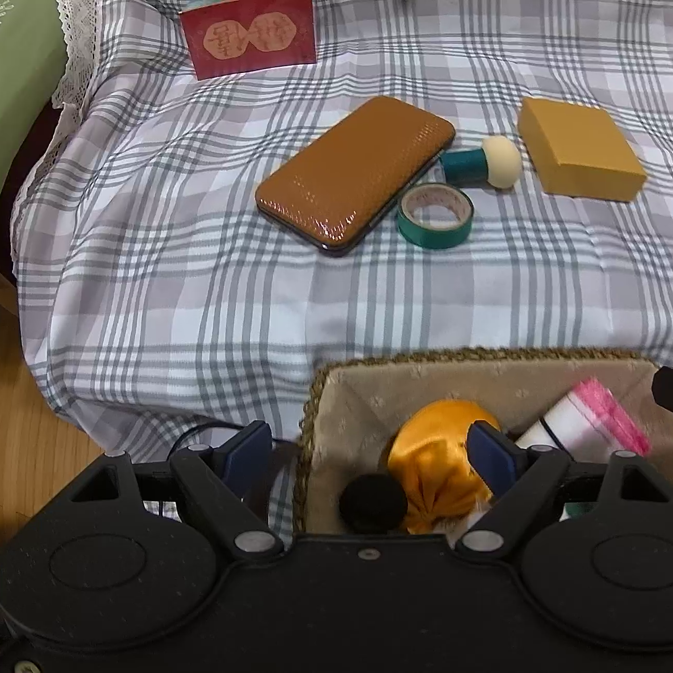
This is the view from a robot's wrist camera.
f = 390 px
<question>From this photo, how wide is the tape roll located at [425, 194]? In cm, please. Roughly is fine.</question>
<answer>5 cm.</answer>
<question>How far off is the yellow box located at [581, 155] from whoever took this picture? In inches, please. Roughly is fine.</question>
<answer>9 in.</answer>
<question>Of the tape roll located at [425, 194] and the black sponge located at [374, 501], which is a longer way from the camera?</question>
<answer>The tape roll.</answer>
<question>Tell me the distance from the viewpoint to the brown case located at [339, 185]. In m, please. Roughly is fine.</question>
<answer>0.23 m.</answer>
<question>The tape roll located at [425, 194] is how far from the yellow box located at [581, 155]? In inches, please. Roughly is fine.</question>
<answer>5 in.</answer>
